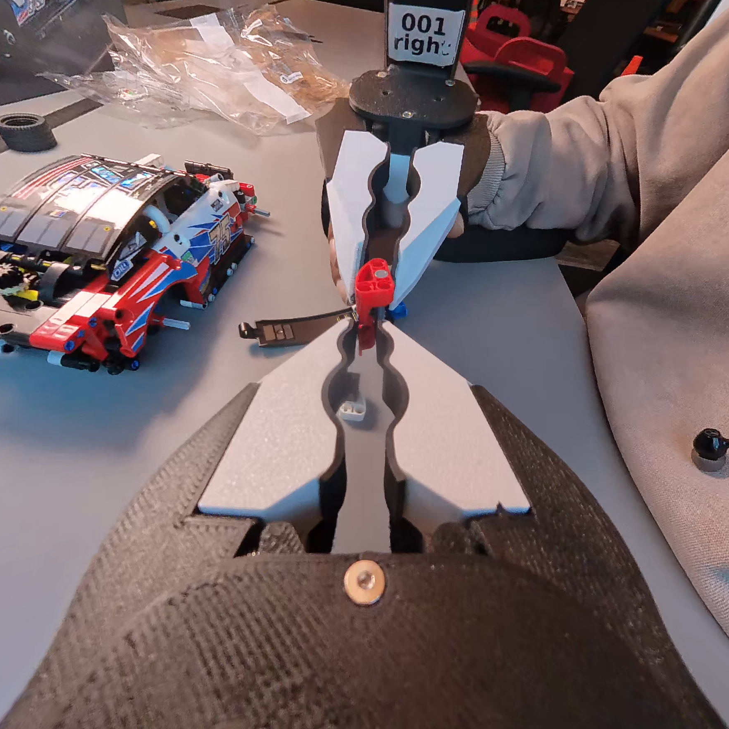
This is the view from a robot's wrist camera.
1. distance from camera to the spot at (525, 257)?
About 33.4 cm
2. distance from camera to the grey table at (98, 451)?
About 17.4 cm
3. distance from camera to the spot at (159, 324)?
About 20.8 cm
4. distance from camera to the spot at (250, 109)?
About 44.3 cm
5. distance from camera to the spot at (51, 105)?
About 42.7 cm
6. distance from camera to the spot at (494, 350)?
About 25.2 cm
